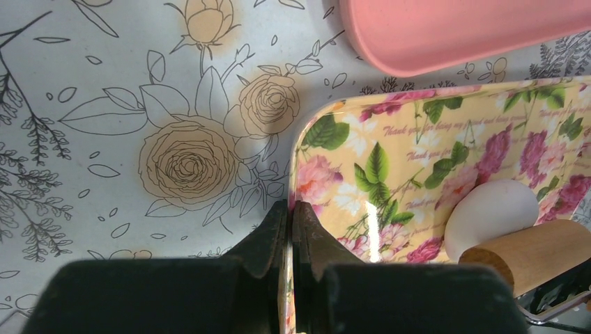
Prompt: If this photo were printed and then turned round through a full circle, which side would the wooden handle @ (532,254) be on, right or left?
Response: right

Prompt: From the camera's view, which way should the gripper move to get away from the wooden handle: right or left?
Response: left

